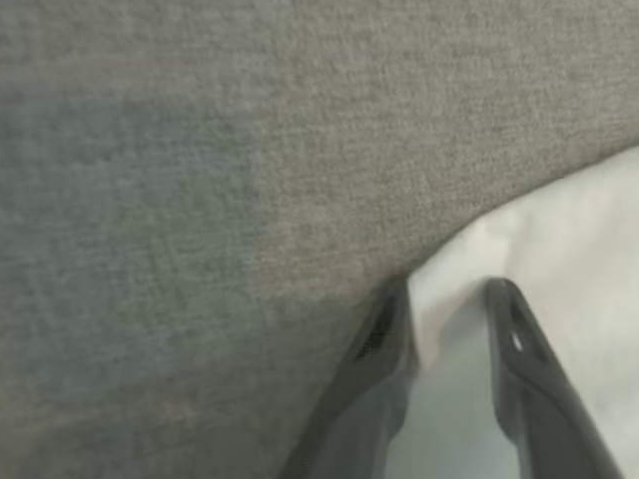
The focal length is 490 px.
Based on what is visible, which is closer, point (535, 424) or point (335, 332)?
point (535, 424)

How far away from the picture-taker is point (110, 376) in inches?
3.37

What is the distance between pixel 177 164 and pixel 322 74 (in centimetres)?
2.9

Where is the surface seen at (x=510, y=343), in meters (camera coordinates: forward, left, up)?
(0.075, -0.031, -0.017)

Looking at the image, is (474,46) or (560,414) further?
(474,46)

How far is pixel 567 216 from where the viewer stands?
0.09m

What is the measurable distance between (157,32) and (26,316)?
0.05 m

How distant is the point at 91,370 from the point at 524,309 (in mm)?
72

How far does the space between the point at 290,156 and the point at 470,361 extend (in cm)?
5.2

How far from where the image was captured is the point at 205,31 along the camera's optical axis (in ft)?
0.28

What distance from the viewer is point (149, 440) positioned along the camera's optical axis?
8.7 centimetres

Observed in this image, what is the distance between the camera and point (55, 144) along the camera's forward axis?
0.08m

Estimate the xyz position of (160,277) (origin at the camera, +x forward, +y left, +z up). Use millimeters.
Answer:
(86, 25, -6)

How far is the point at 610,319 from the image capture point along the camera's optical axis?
9.1 centimetres

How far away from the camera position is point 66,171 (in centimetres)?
8.4

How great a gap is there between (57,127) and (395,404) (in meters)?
0.07

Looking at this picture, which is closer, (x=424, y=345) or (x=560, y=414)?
(x=560, y=414)

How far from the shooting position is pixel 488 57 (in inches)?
3.71

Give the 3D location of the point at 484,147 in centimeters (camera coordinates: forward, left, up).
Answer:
(9.4, -3.3, 1.9)

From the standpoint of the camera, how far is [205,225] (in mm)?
87

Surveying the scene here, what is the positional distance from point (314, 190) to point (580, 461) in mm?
61
